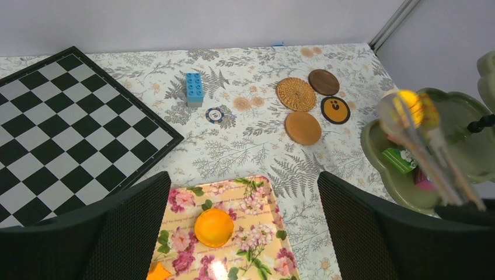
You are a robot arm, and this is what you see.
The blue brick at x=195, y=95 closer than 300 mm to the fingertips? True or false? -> false
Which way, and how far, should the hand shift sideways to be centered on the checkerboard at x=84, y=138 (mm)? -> left: 287 mm
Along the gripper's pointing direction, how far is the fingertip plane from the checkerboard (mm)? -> 205 mm
